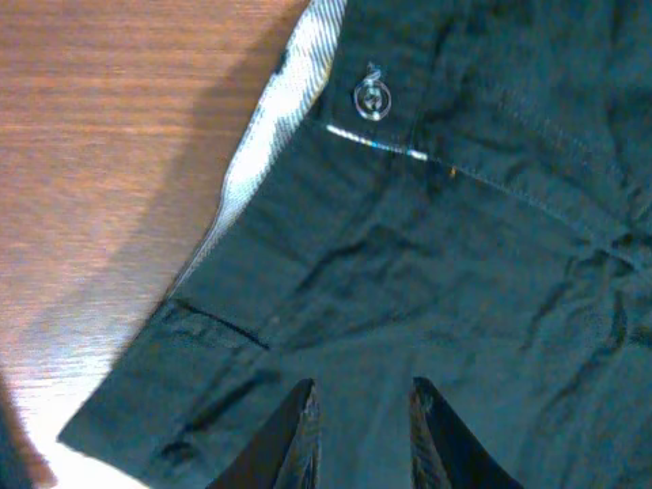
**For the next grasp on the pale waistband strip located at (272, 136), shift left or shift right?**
left

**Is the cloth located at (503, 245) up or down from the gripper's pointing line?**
down

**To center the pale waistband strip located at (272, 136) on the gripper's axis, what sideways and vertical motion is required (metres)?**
left: 0.040 metres; up: 0.032 metres

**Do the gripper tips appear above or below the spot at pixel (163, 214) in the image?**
below

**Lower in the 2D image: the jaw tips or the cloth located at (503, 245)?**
the jaw tips

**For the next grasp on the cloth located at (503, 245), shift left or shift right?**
right

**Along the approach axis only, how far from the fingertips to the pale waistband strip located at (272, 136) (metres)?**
0.114 metres

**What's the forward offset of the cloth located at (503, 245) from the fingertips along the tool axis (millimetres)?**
122 millimetres

